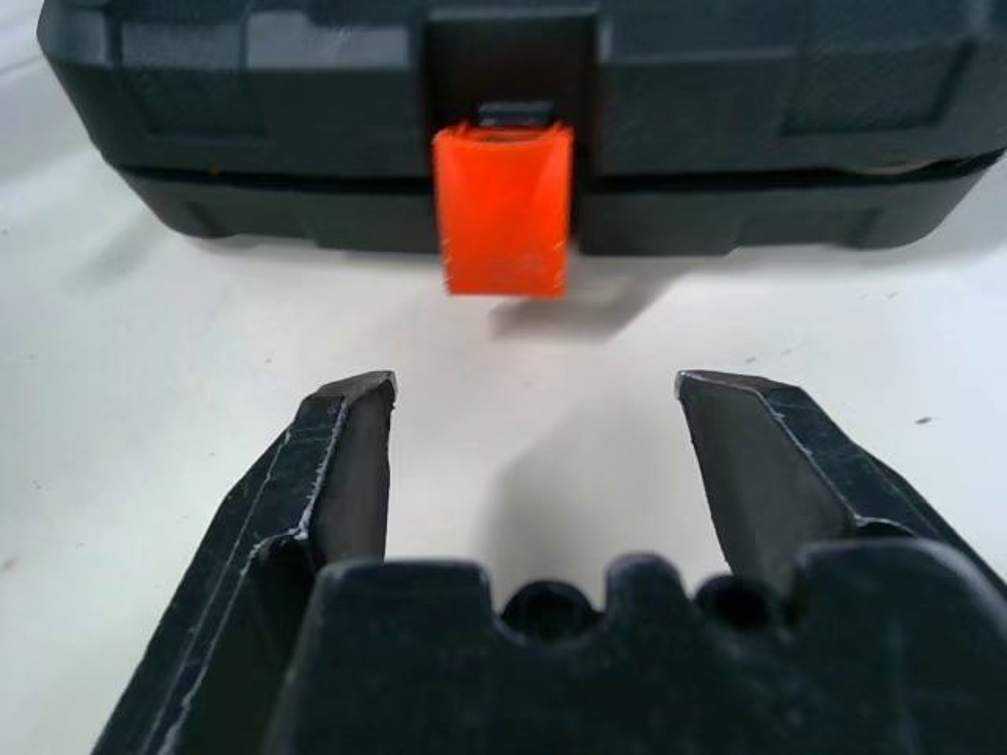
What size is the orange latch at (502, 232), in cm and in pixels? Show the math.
Physical size ≈ 3.2 cm
Endpoints: (502, 129), (502, 293)
Apparent size = 293 − 129 = 164 px
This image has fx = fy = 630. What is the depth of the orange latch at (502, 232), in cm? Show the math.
Distance = focal length × physical size / apparent size = 630 × 3.2 / 164 = 12.3 cm
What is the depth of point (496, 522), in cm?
12.8
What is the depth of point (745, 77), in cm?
12.0
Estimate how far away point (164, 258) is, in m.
0.177
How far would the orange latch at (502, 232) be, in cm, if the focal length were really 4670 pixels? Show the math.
Distance = focal length × physical size / apparent size = 4670 × 3.2 / 164 = 91.1 cm
